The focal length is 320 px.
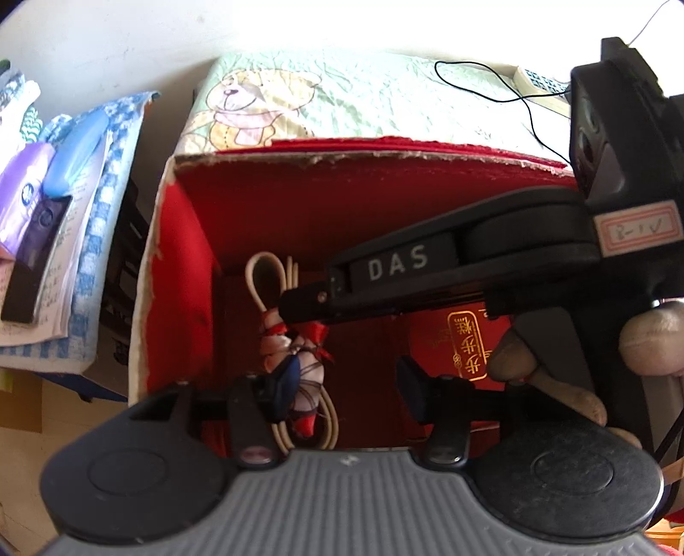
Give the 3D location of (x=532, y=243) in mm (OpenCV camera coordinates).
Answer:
(40, -9, 62)

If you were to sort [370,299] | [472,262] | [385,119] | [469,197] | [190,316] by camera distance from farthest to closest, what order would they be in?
[385,119]
[469,197]
[190,316]
[370,299]
[472,262]

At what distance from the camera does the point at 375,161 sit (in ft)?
0.478

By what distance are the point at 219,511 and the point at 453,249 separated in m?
0.076

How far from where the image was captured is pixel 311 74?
0.377m

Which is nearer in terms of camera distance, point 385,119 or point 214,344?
point 214,344

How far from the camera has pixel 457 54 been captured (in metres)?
0.443

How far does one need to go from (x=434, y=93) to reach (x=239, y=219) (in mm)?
379

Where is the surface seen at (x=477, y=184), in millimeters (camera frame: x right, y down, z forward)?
(75, -58, 171)

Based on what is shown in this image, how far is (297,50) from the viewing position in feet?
1.346

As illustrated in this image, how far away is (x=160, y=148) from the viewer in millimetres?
539

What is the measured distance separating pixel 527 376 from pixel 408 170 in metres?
0.112

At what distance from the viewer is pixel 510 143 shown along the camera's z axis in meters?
0.370

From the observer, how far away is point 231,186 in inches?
5.72

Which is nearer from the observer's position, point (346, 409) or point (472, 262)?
point (472, 262)

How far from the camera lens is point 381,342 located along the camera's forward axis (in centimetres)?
23.0

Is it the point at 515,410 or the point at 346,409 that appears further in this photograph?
the point at 346,409

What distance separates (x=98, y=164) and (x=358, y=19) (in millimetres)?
434

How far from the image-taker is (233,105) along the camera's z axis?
330 mm

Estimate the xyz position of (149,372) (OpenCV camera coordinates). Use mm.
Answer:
(-69, 31, 91)

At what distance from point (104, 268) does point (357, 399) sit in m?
0.281

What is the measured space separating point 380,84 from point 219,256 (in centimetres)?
34.4

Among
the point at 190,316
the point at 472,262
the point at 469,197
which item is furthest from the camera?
the point at 469,197
